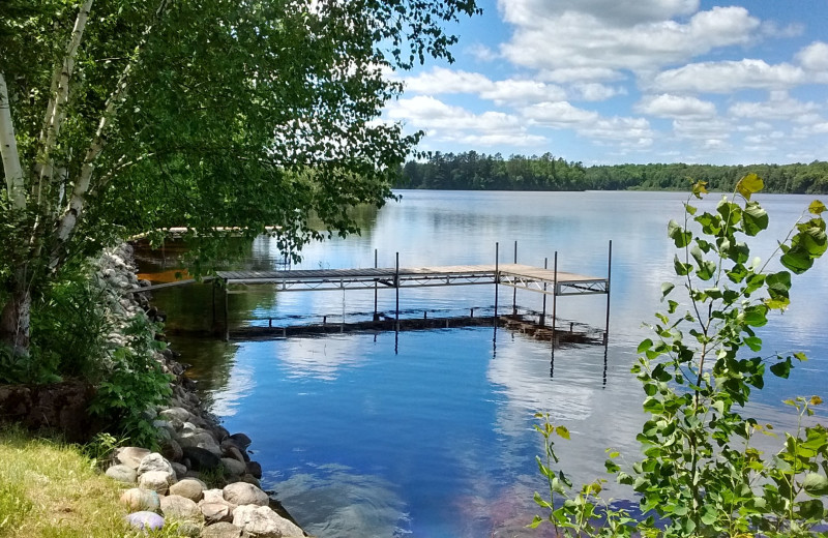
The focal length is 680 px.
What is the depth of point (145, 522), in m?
5.586
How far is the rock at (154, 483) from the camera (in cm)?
698.2
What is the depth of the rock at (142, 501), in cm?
608.6
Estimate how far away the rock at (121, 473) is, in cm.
683.2
